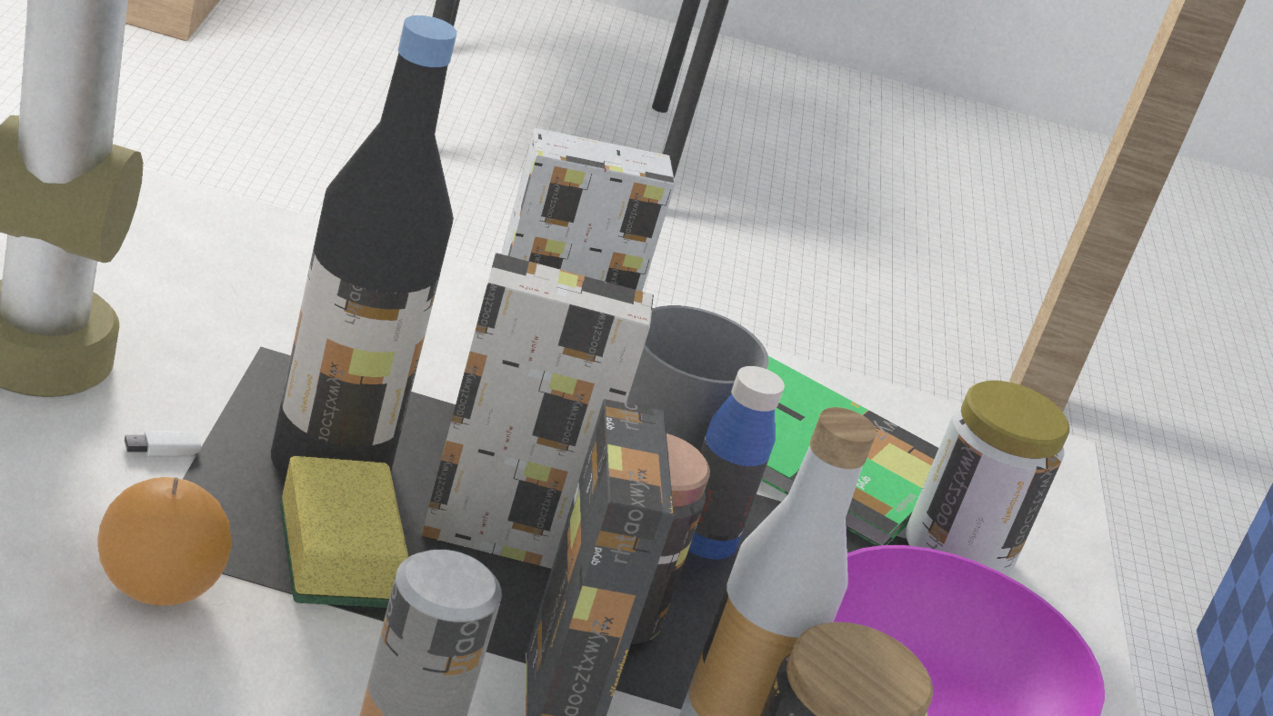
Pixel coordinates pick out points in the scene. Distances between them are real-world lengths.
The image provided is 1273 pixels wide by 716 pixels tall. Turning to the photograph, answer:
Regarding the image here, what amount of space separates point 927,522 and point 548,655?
0.351 metres

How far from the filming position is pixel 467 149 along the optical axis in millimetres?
3170

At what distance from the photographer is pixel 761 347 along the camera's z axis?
1349mm

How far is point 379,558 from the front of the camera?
1172 millimetres

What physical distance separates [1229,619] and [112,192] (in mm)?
1662

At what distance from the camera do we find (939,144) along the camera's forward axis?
367.2 centimetres

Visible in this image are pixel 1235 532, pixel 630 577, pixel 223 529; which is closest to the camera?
pixel 630 577

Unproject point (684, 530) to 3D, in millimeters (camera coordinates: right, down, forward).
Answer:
(27, 98, 1179)

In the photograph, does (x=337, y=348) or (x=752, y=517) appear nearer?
(x=337, y=348)

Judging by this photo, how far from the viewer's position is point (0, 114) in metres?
2.881

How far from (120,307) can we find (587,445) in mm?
368

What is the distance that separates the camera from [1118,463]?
113.39 inches

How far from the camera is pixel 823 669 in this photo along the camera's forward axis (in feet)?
3.415

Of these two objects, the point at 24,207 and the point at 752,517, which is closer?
the point at 24,207

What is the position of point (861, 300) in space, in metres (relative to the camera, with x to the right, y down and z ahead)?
(0.336, -0.086, 3.091)

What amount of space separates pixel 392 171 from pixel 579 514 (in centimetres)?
22.7

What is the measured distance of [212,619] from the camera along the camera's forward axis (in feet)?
3.767

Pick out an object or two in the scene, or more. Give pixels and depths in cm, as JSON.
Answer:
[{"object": "box", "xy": [532, 406], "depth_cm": 120.7}, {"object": "sponge", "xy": [341, 532], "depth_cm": 118.0}]
